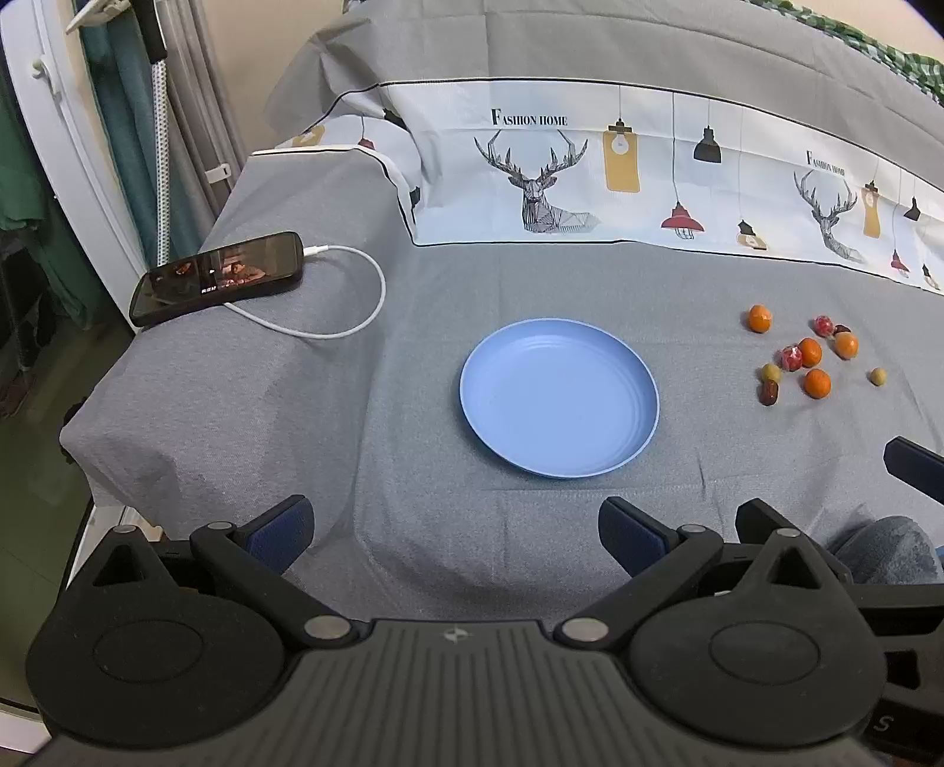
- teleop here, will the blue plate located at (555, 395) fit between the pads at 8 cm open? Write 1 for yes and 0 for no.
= 0
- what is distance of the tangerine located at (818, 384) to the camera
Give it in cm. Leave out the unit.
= 40
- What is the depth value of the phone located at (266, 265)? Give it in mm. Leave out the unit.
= 329
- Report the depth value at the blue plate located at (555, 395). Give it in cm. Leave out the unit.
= 43
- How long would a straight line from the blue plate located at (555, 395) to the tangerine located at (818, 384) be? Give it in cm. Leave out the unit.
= 34
